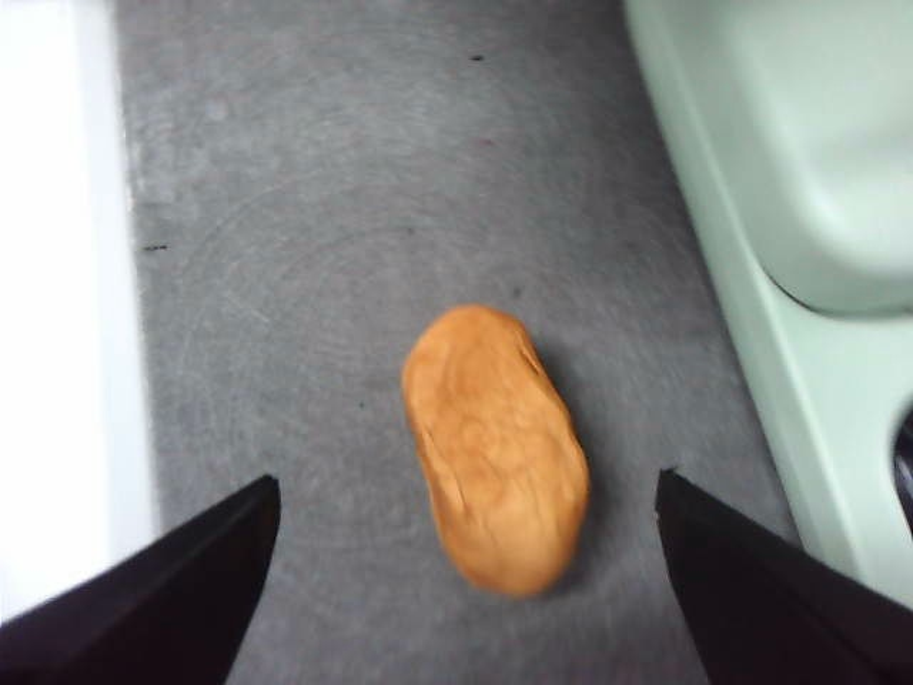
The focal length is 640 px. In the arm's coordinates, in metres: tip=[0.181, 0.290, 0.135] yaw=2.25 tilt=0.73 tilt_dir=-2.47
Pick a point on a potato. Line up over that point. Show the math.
Potato: at (502, 460)
Where the gripper would land: (467, 525)
Error right in the image ≈ 0.010 m
Error up in the image ≈ 0.019 m
Image right, in the arm's axes = (cos(yaw), sin(yaw)) = (cos(2.25), sin(2.25)) = (-0.628, 0.778)
Image up, in the arm's axes = (-sin(yaw), cos(yaw)) = (-0.778, -0.628)
Move = error right × image right + error up × image up = 0.010 × (-0.628, 0.778) + 0.019 × (-0.778, -0.628) = (-0.021, -0.004) m
New position = tip + move = (0.181, 0.290) + (-0.021, -0.004) = (0.160, 0.286) m
Distance to move = √((-0.021)² + (-0.004)²) = 0.021 m
Lined up before moving (within 0.02 m)? 0.021 ≥ 0.02, so no
